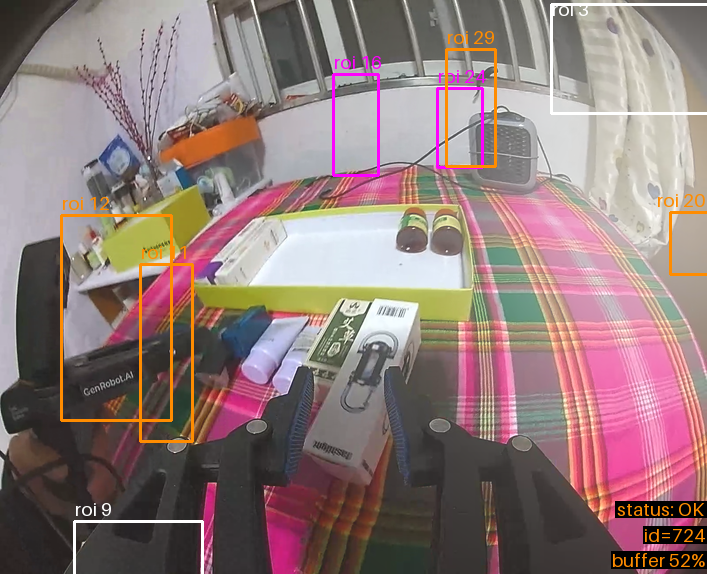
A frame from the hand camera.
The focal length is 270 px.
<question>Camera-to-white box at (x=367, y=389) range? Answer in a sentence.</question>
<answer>That's 131 millimeters.</answer>
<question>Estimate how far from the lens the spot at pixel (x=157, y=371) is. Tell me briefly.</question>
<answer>Depth: 140 millimeters.</answer>
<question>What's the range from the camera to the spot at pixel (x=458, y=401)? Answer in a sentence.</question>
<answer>The depth is 156 millimeters.</answer>
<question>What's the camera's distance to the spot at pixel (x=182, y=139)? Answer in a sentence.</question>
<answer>The camera is 535 millimeters from the spot at pixel (x=182, y=139).</answer>
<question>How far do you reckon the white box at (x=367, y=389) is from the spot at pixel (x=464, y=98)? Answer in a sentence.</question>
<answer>My estimate is 783 millimeters.</answer>
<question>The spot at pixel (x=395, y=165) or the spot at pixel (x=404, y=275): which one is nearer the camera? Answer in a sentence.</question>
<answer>The spot at pixel (x=404, y=275) is closer to the camera.</answer>
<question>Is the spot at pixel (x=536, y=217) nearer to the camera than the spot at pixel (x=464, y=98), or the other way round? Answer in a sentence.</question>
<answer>The closer one is the spot at pixel (x=536, y=217).</answer>
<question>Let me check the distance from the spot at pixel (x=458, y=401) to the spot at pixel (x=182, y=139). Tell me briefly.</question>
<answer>Looks like 827 millimeters.</answer>
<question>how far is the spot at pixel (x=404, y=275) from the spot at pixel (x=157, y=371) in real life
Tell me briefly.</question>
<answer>221 millimeters or so.</answer>
